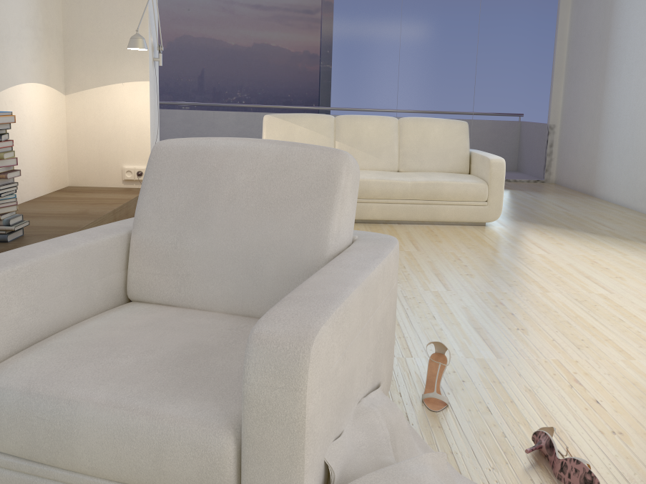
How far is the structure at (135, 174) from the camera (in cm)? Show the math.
Opposite edges: (121, 170), (145, 170)
Actual span ~ 20.5 cm
Apparent span = 145 - 121 = 24 px
Focal length ~ 630 px
Distance = focal length * actual span / apparent span = 630 * 20.5 / 24 = 538.1 cm
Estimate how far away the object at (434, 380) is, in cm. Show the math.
Opposite edges: (436, 341), (434, 411)
Actual span ~ 23.9 cm
Apparent span = sqrt((436 - 434)**2 + (411 - 341)**2) = 70 px
Distance = focal length * actual span / apparent span = 630 * 23.9 / 70 = 215.1 cm
